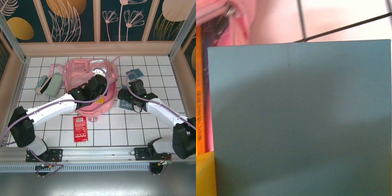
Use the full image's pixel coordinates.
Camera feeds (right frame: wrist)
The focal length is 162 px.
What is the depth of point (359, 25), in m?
0.18
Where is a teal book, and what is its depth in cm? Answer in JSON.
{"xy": [299, 114], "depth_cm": 7.2}
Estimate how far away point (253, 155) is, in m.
0.07
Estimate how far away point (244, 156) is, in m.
0.07
